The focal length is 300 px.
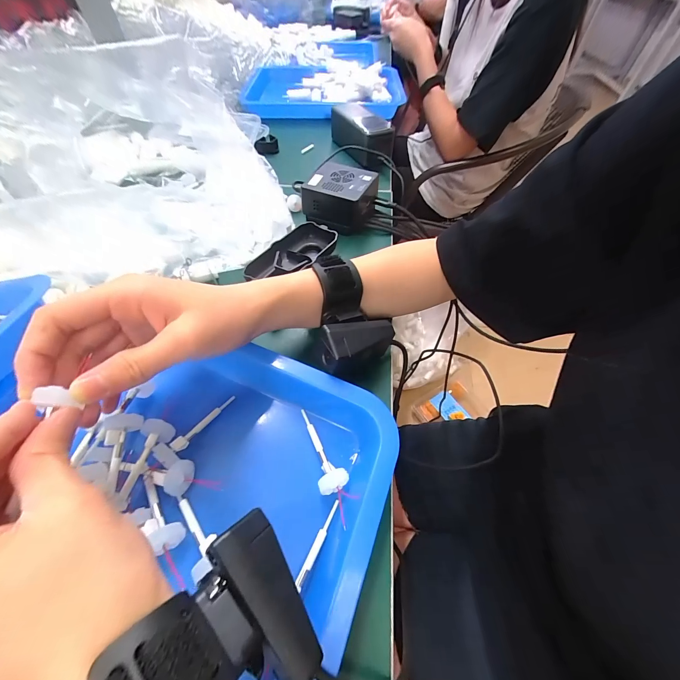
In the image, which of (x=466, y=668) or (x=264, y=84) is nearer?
(x=466, y=668)

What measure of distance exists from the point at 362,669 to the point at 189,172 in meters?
0.560

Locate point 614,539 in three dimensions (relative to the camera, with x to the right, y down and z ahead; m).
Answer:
(0.243, 0.177, 0.261)

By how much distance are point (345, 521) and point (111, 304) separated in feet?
0.626

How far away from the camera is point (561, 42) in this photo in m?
0.590

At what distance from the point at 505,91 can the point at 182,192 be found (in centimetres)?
66.8

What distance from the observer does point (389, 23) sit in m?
0.727

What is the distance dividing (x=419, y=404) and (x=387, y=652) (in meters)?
0.852

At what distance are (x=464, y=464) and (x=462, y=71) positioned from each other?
0.961m

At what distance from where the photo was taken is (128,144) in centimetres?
49.3

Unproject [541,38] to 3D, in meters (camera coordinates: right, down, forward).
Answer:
(0.385, -0.575, 0.562)

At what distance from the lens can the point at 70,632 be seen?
9.0 centimetres

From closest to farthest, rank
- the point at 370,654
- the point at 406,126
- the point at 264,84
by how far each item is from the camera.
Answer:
the point at 370,654, the point at 264,84, the point at 406,126

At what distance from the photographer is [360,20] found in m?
1.041

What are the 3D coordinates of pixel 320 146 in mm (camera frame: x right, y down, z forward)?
(-34, -342, 522)

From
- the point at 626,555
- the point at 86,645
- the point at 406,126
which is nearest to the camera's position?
the point at 86,645

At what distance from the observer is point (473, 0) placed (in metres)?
0.719

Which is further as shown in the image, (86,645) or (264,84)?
(264,84)

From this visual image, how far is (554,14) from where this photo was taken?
54.4 centimetres

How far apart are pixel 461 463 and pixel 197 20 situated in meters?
1.040

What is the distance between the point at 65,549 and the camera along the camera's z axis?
3.81 inches

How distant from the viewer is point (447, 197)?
3.035 ft
